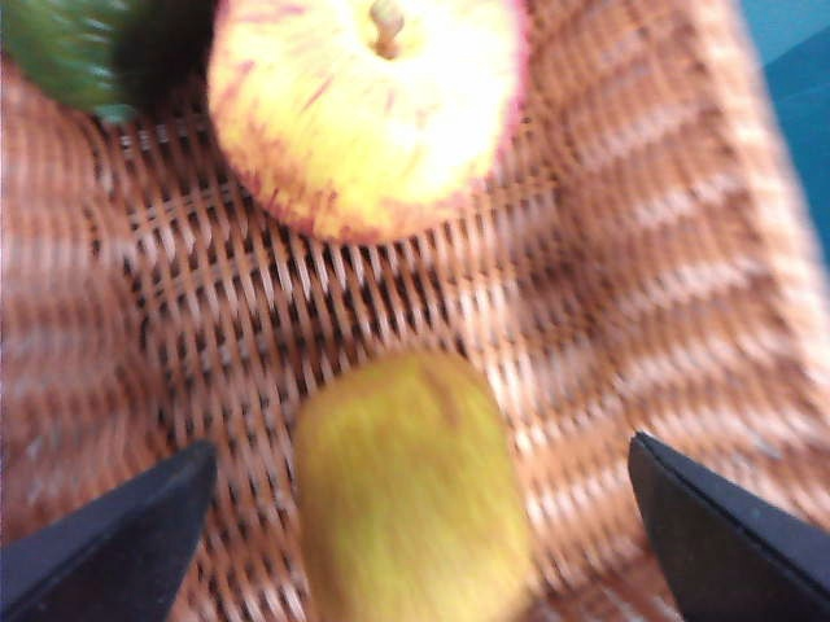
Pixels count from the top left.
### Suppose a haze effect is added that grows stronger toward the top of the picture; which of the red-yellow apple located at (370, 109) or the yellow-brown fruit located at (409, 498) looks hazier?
the red-yellow apple

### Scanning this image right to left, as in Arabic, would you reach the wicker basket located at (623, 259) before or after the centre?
before

